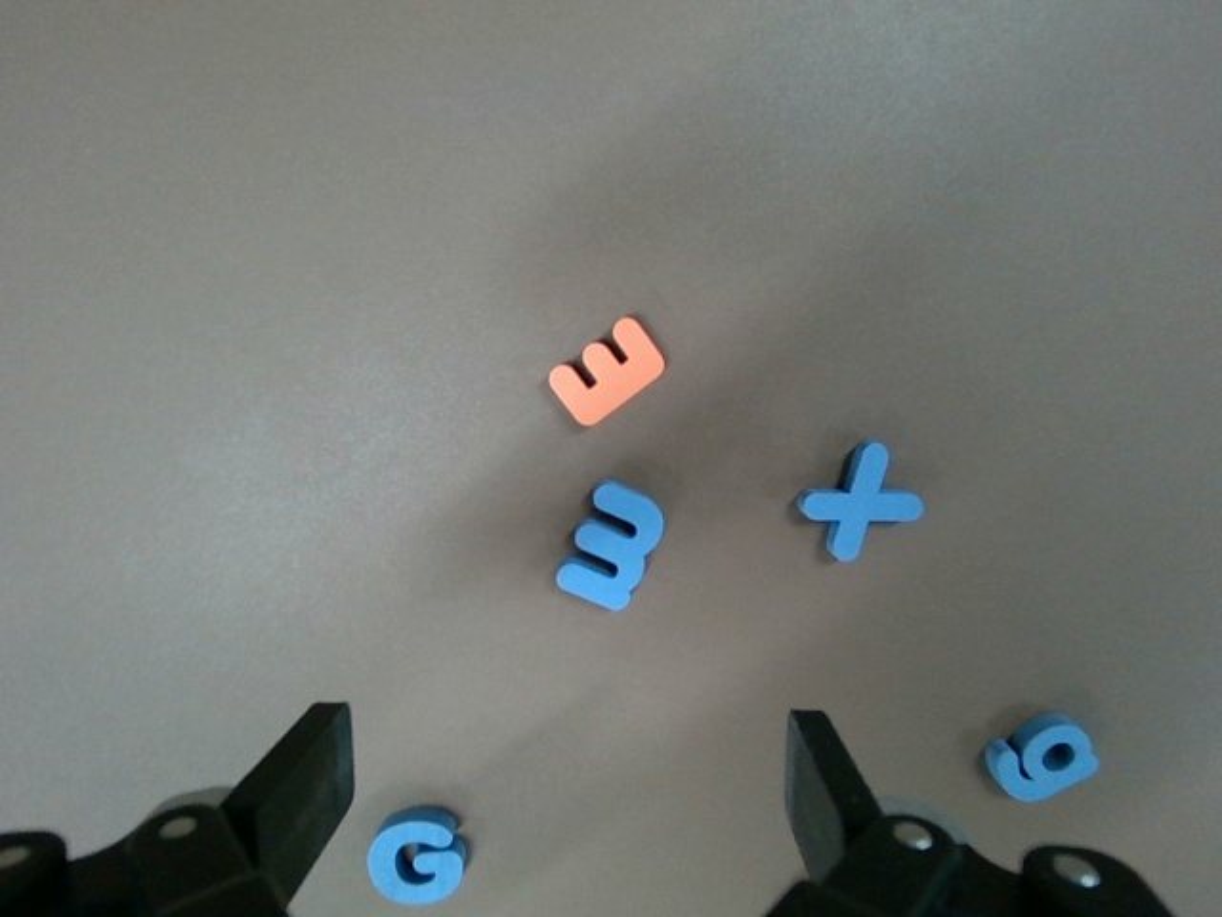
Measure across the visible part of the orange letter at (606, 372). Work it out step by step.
True span ≈ 3.2 cm
Endpoints: (563, 404), (651, 340)
Apparent span = √((651 - 563)² + (404 - 340)²) = 109 px
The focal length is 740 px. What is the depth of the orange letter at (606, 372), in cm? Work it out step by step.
Depth = focal length × true span / apparent span = 740 × 3.2 / 109 = 21.7 cm
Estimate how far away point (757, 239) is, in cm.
22.3
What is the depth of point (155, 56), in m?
0.21
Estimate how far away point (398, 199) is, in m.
0.22
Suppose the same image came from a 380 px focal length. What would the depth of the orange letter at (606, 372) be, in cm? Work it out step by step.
Depth = focal length × true span / apparent span = 380 × 3.2 / 109 = 11.2 cm
